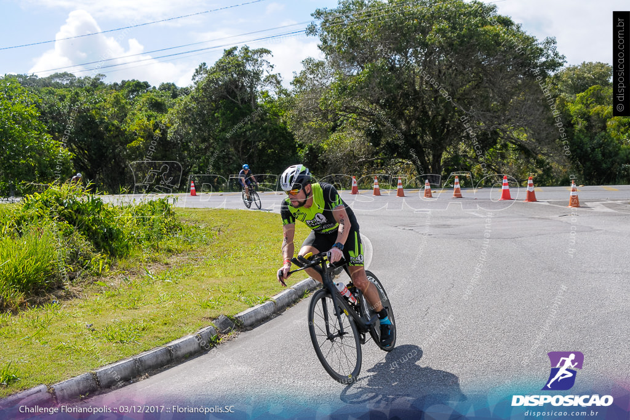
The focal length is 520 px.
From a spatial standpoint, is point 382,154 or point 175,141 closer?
point 382,154

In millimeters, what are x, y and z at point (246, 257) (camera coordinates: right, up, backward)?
(-1410, -974, -10664)

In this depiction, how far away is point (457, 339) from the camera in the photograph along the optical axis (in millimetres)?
5492

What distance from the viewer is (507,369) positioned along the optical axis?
4645mm

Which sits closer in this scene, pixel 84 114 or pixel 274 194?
pixel 274 194

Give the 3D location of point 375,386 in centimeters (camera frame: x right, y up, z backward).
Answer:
(53, -154, -454)

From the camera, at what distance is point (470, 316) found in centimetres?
622

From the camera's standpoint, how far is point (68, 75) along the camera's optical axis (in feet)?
228

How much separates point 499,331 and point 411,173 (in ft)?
89.3

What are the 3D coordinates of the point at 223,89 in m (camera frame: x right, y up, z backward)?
(-6.23, 8.17, -35.16)

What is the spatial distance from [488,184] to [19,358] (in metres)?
28.1

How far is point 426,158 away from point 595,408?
90.4ft

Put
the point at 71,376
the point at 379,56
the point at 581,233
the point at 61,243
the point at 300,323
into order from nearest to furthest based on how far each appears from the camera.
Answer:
the point at 71,376 < the point at 300,323 < the point at 61,243 < the point at 581,233 < the point at 379,56

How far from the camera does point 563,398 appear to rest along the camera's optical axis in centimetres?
415

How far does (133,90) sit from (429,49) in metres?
49.3

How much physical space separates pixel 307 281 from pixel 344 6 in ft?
79.0

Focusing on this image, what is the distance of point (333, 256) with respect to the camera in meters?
4.61

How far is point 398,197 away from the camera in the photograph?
2134 centimetres

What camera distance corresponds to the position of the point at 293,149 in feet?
121

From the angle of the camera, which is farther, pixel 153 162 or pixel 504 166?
pixel 153 162

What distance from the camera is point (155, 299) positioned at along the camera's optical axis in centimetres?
751

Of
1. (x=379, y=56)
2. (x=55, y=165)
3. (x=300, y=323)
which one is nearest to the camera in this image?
(x=300, y=323)

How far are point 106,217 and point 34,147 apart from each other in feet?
11.0
